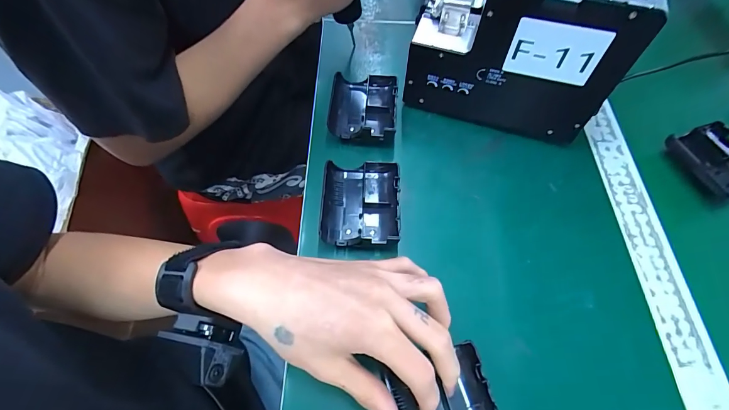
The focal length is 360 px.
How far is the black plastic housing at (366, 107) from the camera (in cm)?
37.9
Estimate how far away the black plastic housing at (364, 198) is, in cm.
32.6
